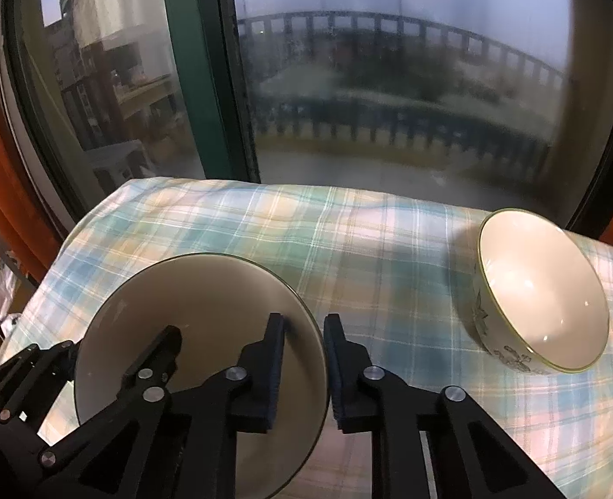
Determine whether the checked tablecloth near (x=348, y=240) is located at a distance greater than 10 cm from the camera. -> yes
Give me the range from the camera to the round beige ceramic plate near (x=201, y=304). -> 13.9 cm
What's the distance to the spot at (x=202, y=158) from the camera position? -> 44.3 cm
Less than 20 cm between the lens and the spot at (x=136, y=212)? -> no
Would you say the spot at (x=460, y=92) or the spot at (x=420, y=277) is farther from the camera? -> the spot at (x=460, y=92)
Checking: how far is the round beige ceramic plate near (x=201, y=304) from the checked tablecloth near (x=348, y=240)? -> 13.9 cm
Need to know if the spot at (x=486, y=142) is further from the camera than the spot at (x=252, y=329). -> yes
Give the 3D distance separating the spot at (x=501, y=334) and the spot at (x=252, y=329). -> 13.4 cm
